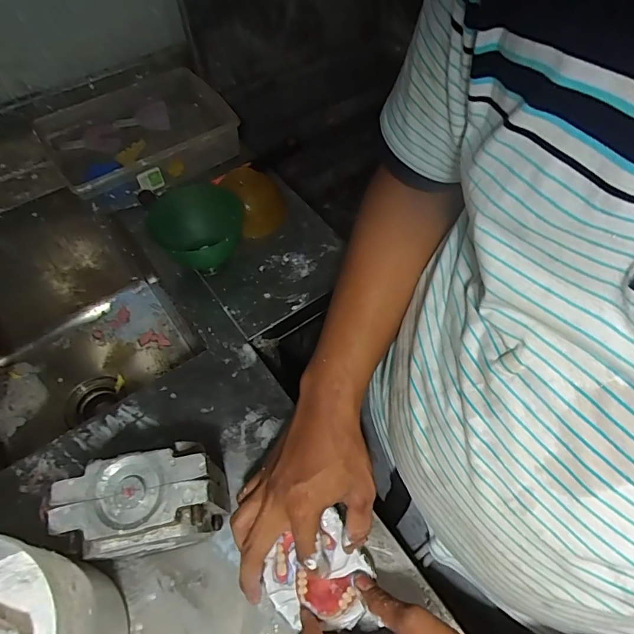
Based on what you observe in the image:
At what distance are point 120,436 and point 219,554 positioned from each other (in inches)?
6.55

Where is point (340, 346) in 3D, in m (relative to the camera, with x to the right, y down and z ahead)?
(0.021, 0.026, 0.395)

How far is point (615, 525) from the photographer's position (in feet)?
0.805

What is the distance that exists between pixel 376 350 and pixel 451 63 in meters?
0.225

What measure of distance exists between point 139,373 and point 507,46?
0.799 metres

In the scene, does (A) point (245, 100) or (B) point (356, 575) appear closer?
(B) point (356, 575)

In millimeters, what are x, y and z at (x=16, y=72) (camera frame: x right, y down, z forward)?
(-457, -371, 681)

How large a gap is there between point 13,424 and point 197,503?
0.615m

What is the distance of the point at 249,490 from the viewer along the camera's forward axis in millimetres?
403

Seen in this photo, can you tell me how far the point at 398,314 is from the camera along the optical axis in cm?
40.6

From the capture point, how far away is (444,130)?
0.330 m

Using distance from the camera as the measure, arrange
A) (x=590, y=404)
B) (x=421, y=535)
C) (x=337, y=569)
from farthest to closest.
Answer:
1. (x=421, y=535)
2. (x=337, y=569)
3. (x=590, y=404)

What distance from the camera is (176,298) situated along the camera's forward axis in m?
0.605

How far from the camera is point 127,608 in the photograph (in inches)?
16.29

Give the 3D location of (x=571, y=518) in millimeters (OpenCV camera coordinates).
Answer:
(146, 115, 256)

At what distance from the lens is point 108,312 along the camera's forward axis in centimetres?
90.7

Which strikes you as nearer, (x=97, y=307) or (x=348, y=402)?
(x=348, y=402)

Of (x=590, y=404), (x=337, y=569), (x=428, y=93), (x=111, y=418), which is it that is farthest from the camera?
(x=111, y=418)

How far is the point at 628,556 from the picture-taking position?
0.806ft

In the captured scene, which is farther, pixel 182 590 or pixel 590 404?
pixel 182 590

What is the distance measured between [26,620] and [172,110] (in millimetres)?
706

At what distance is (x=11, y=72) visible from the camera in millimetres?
677

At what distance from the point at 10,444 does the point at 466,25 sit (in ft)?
2.901
